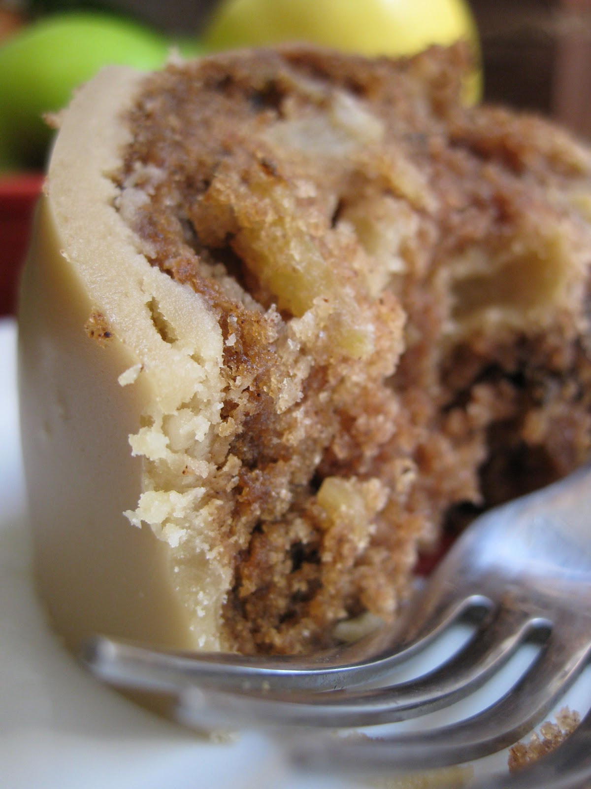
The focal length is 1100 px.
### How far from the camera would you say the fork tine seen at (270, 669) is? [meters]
It's roughly 0.119 m from the lens.

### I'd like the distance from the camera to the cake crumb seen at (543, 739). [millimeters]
It's 119 mm away.

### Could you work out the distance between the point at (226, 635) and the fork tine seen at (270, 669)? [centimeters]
roughly 1.6 cm

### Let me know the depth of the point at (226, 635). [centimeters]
The point at (226, 635) sits about 13.4 cm away.

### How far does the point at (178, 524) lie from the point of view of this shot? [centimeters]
Roughly 12.4 cm from the viewpoint.

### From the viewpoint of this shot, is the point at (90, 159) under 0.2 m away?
yes

